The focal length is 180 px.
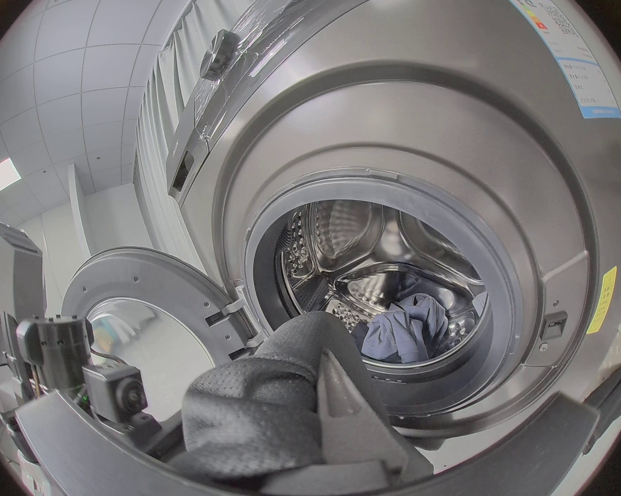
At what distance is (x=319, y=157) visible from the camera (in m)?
0.134

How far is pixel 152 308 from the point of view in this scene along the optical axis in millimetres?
231

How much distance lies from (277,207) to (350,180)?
0.252 feet

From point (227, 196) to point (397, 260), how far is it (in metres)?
0.384

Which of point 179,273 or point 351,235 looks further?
point 351,235

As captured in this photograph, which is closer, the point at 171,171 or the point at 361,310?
the point at 171,171

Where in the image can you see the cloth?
(247, 410)

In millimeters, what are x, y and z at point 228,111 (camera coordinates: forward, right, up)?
(149, -83, 141)

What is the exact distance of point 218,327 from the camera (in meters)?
0.267

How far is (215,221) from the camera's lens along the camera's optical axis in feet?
0.812

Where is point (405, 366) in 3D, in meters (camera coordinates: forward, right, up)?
(0.247, 0.158, -0.195)

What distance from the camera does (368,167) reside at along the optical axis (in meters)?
0.114

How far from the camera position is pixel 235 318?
284mm

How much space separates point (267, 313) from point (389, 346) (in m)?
0.224

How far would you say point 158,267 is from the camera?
0.235 metres

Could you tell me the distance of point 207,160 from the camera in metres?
0.201

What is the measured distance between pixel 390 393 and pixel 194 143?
0.460 metres

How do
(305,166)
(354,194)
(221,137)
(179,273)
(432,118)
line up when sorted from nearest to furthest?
(432,118) < (354,194) < (305,166) < (221,137) < (179,273)

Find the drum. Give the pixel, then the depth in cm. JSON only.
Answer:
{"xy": [359, 262], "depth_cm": 48.4}
